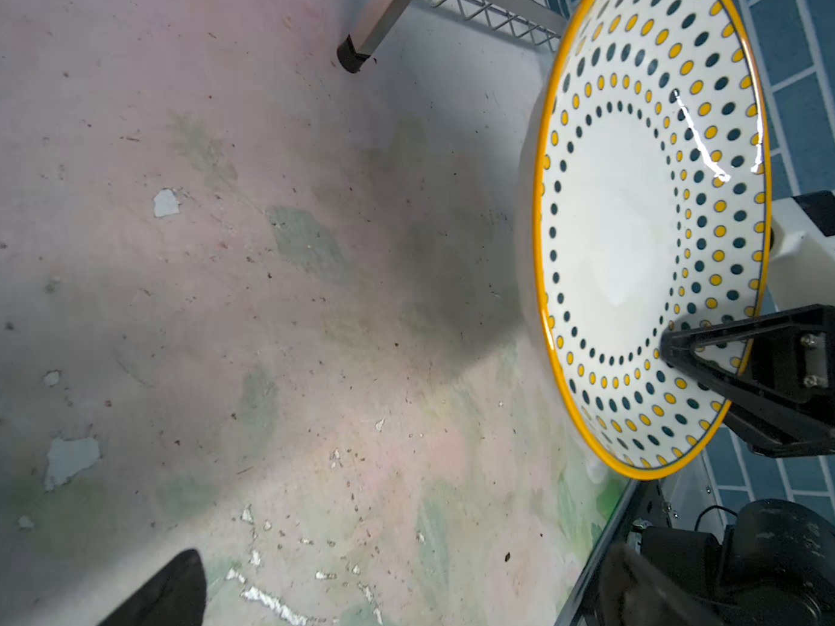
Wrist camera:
Q1. Is the yellow-rimmed dotted plate at [633, 217] less than 5 inches from the gripper's fingertips?
A1. no

